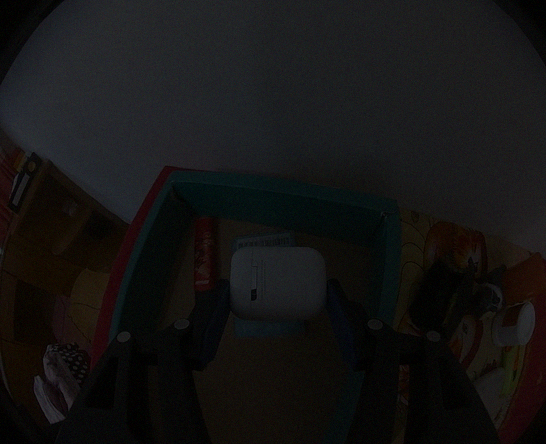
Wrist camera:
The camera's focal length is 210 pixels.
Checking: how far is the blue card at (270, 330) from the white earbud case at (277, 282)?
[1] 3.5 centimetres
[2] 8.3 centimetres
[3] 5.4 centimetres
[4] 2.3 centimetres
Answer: [3]
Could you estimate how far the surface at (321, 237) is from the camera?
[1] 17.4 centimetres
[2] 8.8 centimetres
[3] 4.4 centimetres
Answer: [1]
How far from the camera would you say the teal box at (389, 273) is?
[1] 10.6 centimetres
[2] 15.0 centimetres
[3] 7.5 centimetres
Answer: [1]
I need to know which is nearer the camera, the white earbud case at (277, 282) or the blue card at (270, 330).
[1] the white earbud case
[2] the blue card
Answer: [1]
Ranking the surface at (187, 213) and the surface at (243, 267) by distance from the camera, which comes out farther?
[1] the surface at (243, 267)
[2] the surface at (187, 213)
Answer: [2]
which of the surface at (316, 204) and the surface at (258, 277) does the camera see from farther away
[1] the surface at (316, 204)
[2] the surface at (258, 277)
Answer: [1]
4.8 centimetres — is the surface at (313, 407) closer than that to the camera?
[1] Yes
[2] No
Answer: [2]
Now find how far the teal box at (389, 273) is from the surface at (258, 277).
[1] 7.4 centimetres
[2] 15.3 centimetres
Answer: [1]
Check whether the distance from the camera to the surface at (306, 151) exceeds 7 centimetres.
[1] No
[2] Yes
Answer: [2]
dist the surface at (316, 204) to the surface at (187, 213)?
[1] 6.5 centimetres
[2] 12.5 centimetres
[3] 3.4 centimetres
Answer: [2]
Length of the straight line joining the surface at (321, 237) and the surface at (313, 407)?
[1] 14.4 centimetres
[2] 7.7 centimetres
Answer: [1]
